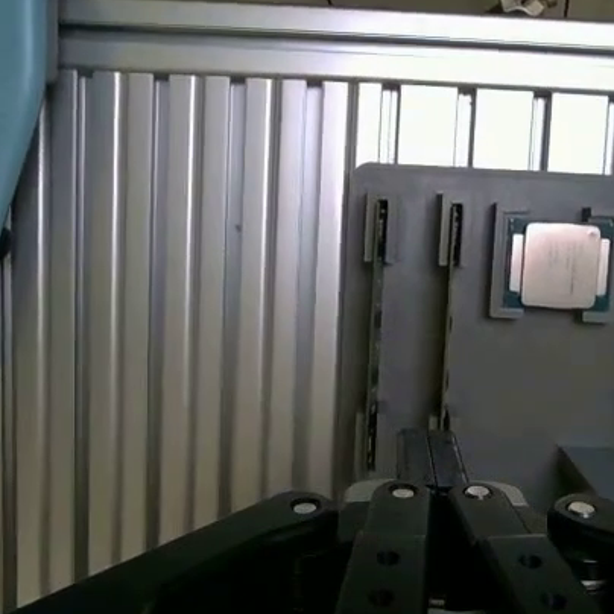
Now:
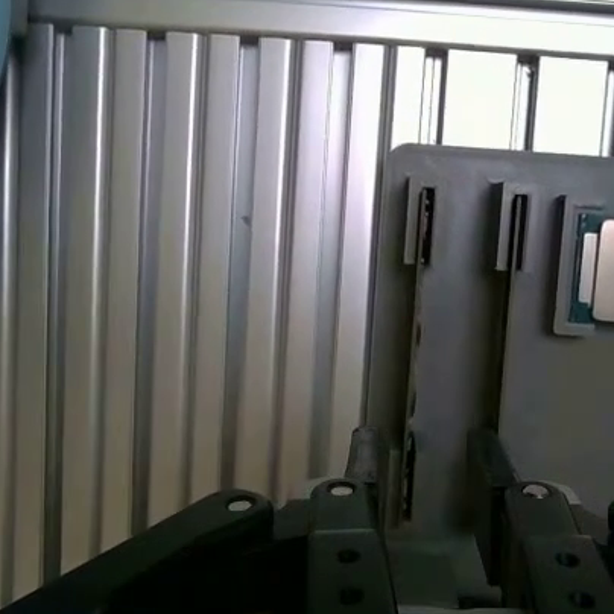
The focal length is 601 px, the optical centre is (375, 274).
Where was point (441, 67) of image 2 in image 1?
[397, 98]
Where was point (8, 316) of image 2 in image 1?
[42, 311]
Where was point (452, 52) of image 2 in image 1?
[404, 86]
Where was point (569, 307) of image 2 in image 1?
[502, 295]
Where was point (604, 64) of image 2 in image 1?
[530, 93]
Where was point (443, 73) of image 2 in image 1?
[398, 103]
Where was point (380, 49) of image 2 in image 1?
[345, 85]
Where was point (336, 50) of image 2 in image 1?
[309, 87]
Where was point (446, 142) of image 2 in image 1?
[400, 160]
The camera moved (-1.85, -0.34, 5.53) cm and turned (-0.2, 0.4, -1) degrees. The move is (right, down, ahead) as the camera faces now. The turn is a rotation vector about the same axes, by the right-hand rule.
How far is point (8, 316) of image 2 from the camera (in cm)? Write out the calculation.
In image 1: (42, 311)
Lens distortion: small
With the camera's turn undone = (42, 311) rotated by (0.2, -0.4, 1) degrees = (36, 303)
Shift in x = 36 - 8 = 28 px
Pixels from centre = 36 - 375 = -339 px
Depth = (focal length · move right - pixels from centre · move ahead) / shift = (601 · (-1.85) - (-339) · 5.53) / 28 = (-1111.85 - (-1874.67)) / 28 = 762.82 / 28 = 27.2 cm
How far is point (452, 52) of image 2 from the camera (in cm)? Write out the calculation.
In image 1: (404, 86)
Lens distortion: small
With the camera's turn undone = (404, 86) rotated by (0.2, -0.4, 1) degrees = (403, 84)
Shift in x = 403 - 452 = -49 px
Pixels from centre = 403 - 375 = 28 px
Depth = (focal length · move right - pixels from centre · move ahead) / shift = (601 · (-1.85) - 28 · 5.53) / (-49) = (-1111.85 - 154.84) / (-49) = -1266.69 / (-49) = 25.9 cm
